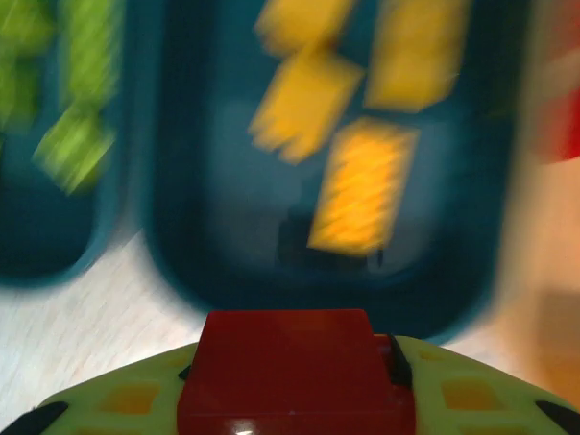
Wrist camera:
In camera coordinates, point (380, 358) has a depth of 0.065 m.
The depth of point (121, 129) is 0.161 m.
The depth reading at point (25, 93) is 0.215 m.
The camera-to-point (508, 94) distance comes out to 0.160 m.
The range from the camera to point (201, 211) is 0.219 m.
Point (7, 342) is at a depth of 0.246 m.
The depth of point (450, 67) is 0.197 m.
